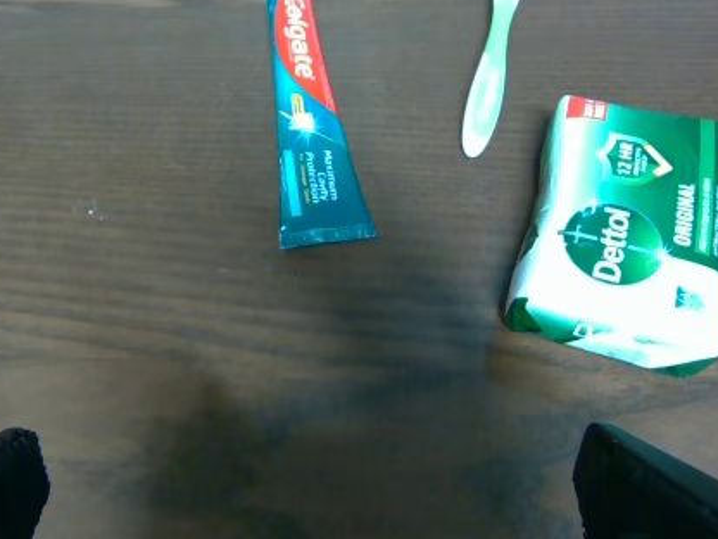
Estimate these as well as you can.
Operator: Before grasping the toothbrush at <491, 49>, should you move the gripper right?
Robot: Yes.
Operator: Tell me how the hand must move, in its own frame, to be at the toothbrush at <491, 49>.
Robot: 3 in to the right, 2 in up, 7 in forward.
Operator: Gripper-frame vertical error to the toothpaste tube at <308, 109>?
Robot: 1 in up.
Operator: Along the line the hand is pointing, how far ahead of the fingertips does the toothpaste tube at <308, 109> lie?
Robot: 6 in.
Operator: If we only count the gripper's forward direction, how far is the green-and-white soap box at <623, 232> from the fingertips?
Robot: 3 in.
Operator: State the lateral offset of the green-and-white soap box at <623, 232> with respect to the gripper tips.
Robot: 4 in to the right.
